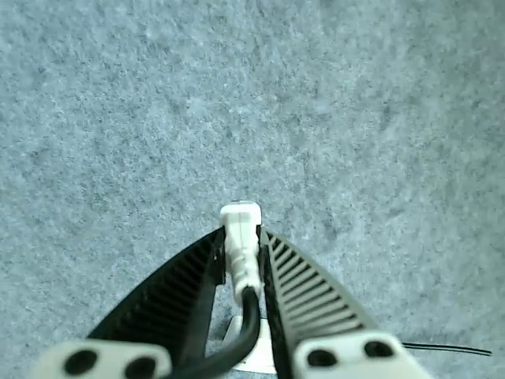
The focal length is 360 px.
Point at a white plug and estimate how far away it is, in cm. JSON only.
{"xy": [241, 216], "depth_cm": 13.6}
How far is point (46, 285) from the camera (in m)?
0.21
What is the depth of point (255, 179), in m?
0.20
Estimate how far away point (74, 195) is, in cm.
18.9
